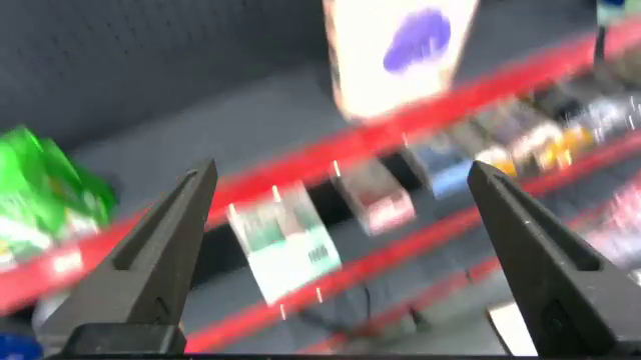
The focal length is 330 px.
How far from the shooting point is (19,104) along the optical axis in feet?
1.636

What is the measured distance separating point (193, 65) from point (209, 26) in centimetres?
7.8

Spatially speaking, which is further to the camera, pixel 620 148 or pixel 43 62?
pixel 620 148

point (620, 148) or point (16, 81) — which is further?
point (620, 148)

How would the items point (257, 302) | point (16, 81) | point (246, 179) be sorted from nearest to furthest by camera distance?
point (246, 179)
point (16, 81)
point (257, 302)

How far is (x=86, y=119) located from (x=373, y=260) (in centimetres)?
58.6

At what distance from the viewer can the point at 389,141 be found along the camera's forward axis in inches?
16.24

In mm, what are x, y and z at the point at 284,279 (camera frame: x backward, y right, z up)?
(-671, -74, -197)

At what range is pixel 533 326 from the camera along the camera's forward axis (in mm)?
91

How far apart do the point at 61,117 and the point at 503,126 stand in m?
0.916

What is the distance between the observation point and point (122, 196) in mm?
383

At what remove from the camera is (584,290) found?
0.239ft

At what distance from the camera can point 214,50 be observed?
525 millimetres

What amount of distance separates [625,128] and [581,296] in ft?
3.480

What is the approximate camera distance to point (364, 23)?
295 mm

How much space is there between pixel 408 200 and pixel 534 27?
40.5cm

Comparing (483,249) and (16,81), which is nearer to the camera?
(16,81)

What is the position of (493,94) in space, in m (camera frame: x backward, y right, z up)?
(-0.422, 0.221, 0.113)

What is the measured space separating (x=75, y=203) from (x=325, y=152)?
0.264 m

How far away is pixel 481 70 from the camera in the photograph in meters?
0.412

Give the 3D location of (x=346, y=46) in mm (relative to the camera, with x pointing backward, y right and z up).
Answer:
(-316, 24, 131)

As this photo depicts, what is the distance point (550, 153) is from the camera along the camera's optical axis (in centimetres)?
80.3

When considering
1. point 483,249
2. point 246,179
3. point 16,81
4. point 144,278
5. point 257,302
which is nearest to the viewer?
point 144,278
